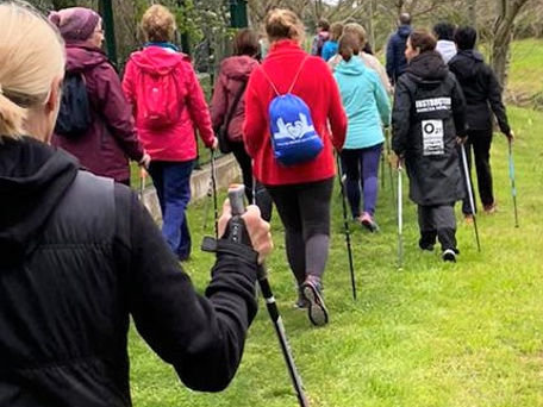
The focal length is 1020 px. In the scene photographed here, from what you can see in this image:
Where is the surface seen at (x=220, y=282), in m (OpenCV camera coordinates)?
(-0.13, 0.20, 2.52)

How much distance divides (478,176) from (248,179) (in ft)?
9.34

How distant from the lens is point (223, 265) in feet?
8.48

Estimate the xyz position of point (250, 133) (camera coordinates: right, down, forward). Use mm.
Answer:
(-136, -455, 6623)

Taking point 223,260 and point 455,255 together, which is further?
point 455,255

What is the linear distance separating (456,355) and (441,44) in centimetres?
626

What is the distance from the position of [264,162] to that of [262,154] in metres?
0.06

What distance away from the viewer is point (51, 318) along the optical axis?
2096 millimetres

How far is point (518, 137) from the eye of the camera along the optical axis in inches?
752

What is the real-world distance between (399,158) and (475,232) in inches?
44.0

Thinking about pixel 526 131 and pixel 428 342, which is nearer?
pixel 428 342

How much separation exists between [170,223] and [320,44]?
243 inches

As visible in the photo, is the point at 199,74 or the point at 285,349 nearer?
the point at 285,349

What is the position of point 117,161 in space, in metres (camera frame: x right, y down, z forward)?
(-1.07, -0.29, 7.03)

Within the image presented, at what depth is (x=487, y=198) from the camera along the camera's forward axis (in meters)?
10.9

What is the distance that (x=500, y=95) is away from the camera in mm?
10262

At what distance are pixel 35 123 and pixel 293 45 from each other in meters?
4.47

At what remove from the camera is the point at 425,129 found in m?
8.60

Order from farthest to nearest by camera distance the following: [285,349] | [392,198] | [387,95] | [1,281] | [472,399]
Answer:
[392,198] > [387,95] > [472,399] > [285,349] > [1,281]

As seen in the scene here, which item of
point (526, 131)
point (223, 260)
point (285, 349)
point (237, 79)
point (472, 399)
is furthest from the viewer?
point (526, 131)

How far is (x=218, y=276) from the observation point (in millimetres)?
2540

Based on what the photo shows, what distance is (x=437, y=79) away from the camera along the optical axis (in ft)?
28.3

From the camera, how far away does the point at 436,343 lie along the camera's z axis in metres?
6.61
